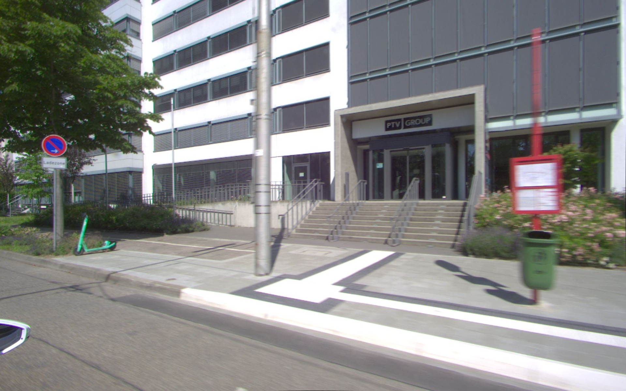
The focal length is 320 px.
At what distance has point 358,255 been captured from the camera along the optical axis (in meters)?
8.11

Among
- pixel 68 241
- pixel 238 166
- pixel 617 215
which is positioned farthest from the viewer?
pixel 238 166

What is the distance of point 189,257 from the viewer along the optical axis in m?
8.45

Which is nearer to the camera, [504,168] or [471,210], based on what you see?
[471,210]

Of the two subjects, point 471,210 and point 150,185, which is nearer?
point 471,210

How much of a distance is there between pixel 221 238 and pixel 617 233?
36.5 ft

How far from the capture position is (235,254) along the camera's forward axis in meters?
8.69

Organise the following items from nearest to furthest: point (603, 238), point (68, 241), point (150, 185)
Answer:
1. point (603, 238)
2. point (68, 241)
3. point (150, 185)

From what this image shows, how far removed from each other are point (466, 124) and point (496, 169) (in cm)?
678

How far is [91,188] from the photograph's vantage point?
101 feet

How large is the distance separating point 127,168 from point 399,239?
2532 centimetres

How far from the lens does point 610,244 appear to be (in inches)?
258

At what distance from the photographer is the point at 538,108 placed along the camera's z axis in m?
4.09

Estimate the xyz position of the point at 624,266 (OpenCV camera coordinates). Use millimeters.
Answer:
(6048, 1211, 6215)

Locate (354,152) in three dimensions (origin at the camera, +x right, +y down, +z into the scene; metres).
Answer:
(2.14, -2.48, 16.66)

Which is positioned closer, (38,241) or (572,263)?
(572,263)

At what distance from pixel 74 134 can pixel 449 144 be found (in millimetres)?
14164

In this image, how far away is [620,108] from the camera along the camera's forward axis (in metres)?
11.7

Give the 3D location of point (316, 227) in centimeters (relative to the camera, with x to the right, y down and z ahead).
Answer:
(13, 95, 1216)

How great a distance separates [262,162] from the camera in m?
6.19

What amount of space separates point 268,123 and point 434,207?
23.6 ft

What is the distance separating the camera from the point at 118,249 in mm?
10070

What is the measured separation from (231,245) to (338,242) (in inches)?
136
